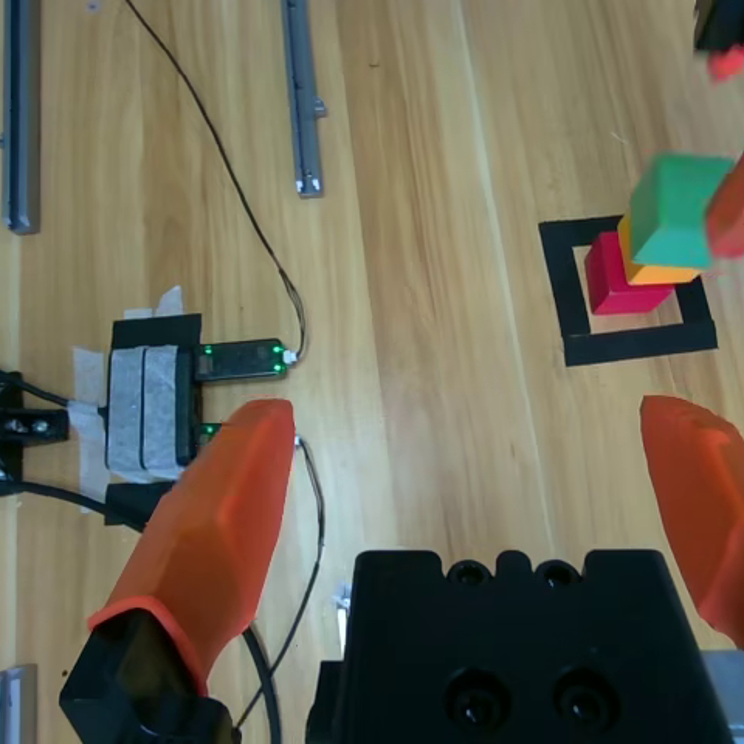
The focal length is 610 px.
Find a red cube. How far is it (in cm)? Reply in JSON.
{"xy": [611, 295], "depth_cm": 36.0}
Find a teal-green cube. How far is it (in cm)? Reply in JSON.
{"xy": [670, 200], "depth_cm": 28.5}
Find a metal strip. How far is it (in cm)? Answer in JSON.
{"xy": [309, 109], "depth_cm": 41.0}
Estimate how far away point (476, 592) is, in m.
0.08
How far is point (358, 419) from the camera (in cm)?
37.9
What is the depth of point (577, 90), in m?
0.44
